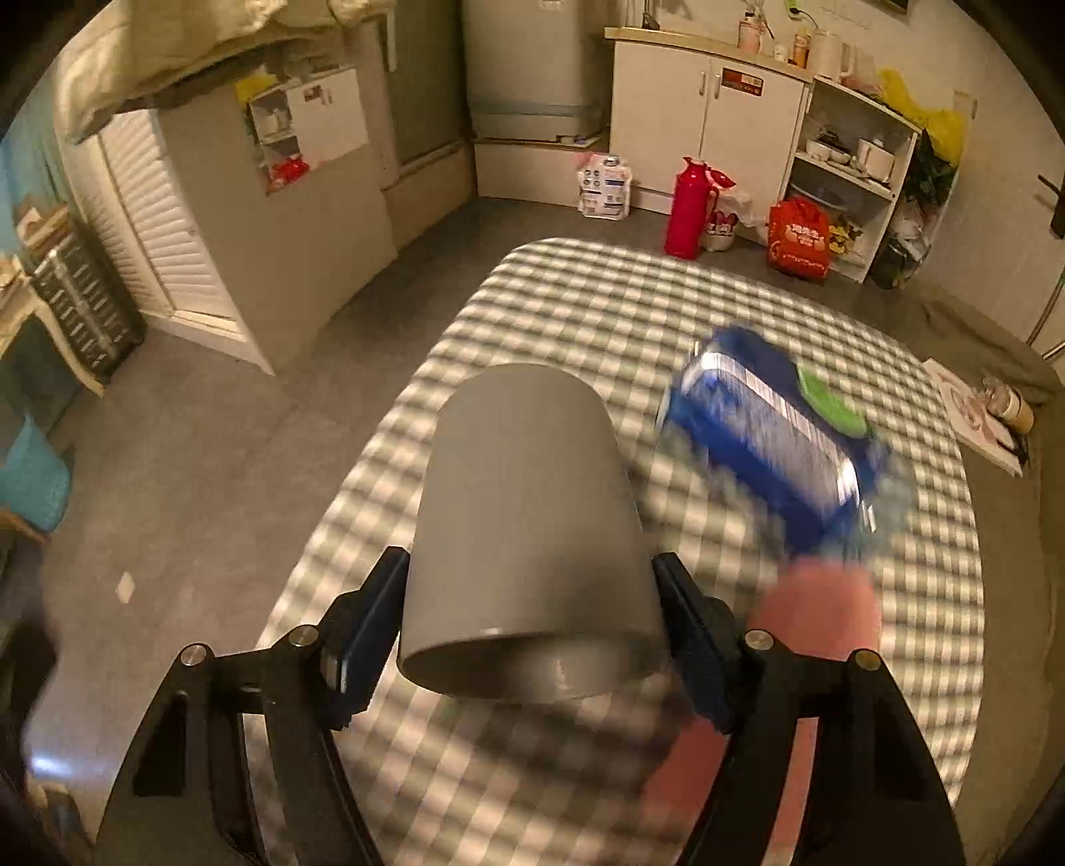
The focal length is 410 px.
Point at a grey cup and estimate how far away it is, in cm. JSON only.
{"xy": [530, 584], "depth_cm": 8.1}
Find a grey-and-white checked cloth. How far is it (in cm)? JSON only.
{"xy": [449, 780], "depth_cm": 11.5}
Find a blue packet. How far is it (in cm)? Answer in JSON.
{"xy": [752, 413], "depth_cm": 13.4}
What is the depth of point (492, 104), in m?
1.203
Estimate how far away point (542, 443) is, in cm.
11.1
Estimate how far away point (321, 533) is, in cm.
17.2
